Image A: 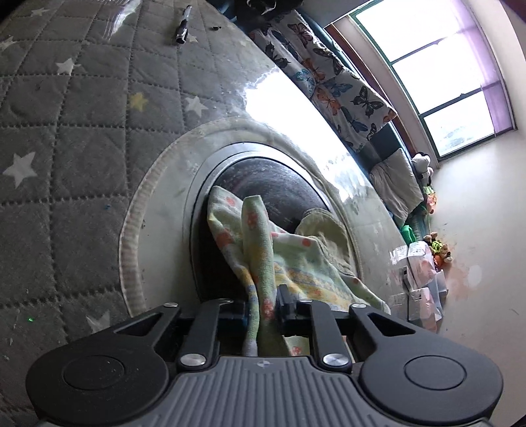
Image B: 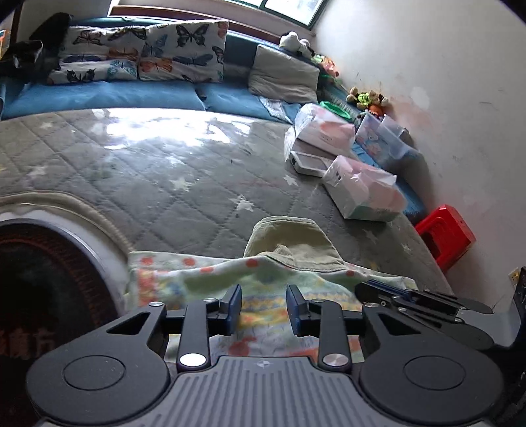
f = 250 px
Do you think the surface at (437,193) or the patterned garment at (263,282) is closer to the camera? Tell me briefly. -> The closer one is the patterned garment at (263,282).
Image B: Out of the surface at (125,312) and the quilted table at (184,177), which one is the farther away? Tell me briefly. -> The quilted table at (184,177), by depth.
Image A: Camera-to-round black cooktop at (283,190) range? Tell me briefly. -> Roughly 26.3 cm from the viewpoint.
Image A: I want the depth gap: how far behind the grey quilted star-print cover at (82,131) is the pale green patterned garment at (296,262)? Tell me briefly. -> by 7.7 cm
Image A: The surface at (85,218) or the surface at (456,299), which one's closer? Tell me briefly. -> It's the surface at (85,218).
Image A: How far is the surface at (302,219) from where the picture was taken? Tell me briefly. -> Roughly 26.8 cm.
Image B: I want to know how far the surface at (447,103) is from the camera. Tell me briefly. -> Close to 114.1 cm.
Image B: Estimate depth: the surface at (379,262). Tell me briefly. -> It's about 30.2 cm away.
